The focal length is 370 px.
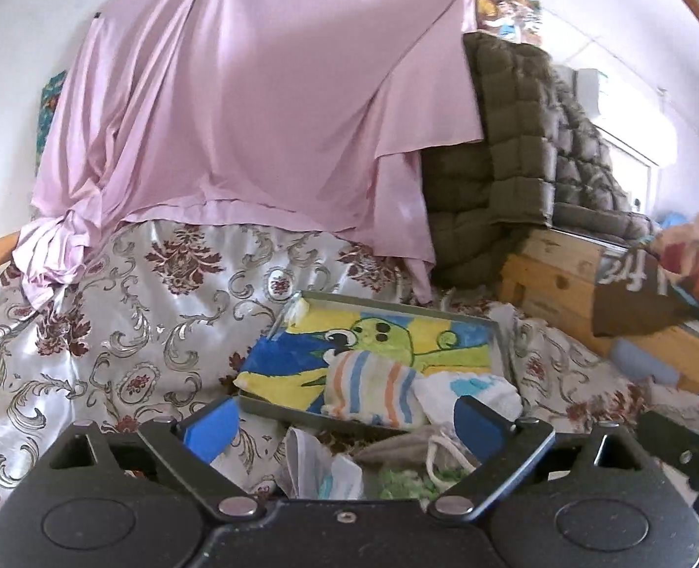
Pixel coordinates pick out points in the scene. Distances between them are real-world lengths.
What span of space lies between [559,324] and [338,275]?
41.8 cm

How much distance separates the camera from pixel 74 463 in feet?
0.22

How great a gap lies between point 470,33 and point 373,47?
33.8 centimetres

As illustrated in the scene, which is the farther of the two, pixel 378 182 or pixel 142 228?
pixel 378 182

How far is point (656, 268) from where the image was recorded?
0.40 meters

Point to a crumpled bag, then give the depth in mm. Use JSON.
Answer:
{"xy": [318, 465], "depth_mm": 325}

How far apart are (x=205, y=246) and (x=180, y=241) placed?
0.184 feet

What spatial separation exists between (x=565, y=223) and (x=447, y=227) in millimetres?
263

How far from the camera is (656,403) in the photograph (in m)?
0.34

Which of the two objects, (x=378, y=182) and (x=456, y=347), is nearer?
(x=456, y=347)

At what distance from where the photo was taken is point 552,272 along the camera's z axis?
2.049ft

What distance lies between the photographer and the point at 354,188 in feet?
3.25

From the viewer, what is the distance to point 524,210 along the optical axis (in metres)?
0.62

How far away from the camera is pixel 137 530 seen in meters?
0.04

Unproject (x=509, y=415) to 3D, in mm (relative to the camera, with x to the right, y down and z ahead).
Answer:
(192, 153, 389)

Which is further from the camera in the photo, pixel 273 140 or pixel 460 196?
pixel 273 140

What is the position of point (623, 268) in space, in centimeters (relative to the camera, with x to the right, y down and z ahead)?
(43.5, -3.5, 46.6)

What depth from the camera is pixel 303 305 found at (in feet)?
2.05

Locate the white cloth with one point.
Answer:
(471,391)
